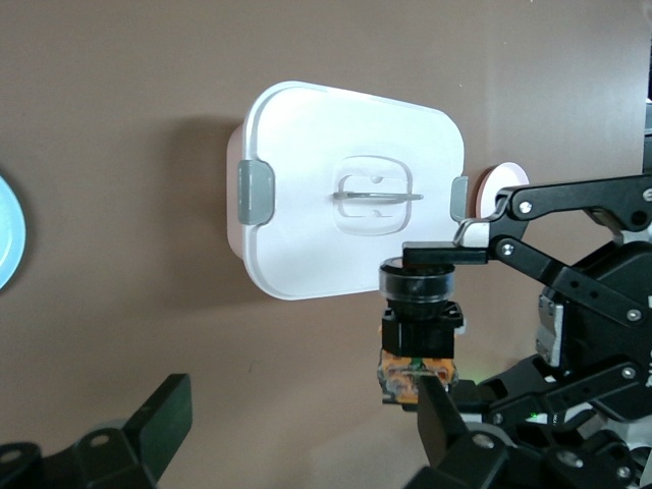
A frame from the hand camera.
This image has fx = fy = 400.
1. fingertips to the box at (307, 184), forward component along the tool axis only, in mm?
Something like 280mm.
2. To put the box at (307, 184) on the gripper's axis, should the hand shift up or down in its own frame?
It's up in the gripper's frame.
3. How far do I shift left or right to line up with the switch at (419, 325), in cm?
About 4.4cm right.
